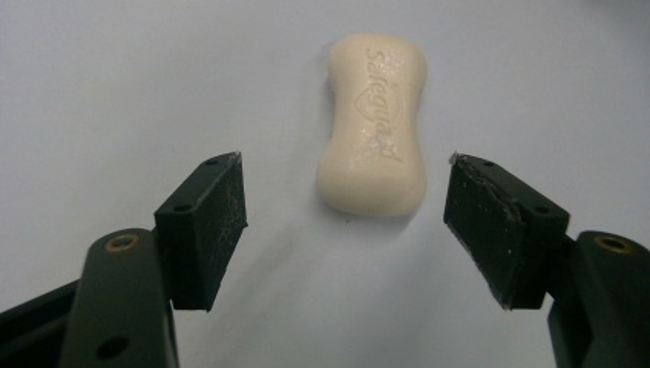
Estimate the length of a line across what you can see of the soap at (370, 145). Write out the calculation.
Actual size ≈ 9.1 cm
Opposite edges: (370, 215), (372, 34)
Apparent size = √((372 - 370)² + (215 - 34)²) = 181 px
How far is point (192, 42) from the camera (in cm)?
18.6
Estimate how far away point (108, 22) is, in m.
0.186
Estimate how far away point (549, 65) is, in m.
0.207
